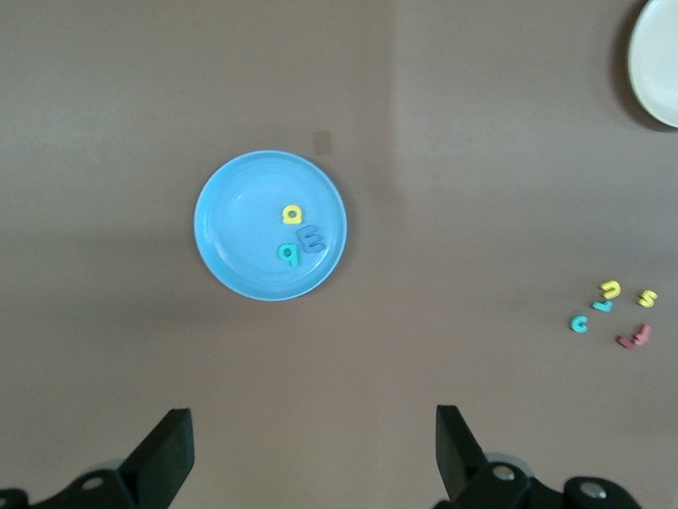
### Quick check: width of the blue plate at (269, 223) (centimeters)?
That'd be about 19.7 centimeters.

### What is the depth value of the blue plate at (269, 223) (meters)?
It's 0.553 meters away.

